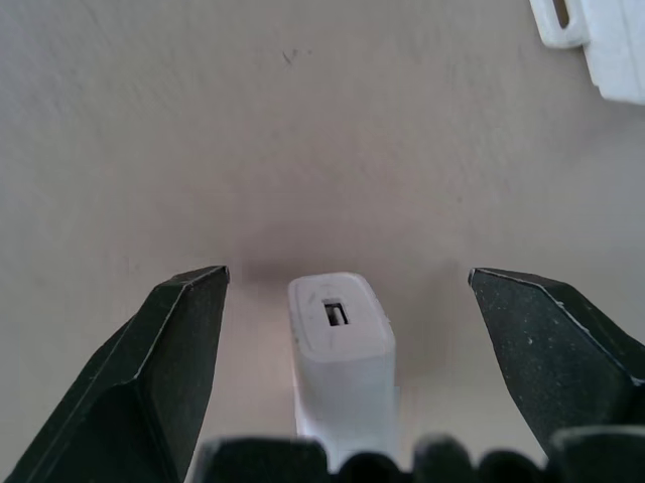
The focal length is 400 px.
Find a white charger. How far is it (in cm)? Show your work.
Location: (341, 331)
Edge pixels: (295, 374), (394, 368)
Size in the image = sqrt((394 - 295)^2 + (374 - 368)^2) = 99 px
Physical size: about 2.2 cm
Distance from the camera = focal length * physical size / size in the image = 400 * 2.2 / 99 = 8.9 cm
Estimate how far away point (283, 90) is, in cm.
10.0
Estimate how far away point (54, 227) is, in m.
0.10
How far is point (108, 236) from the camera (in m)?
0.11
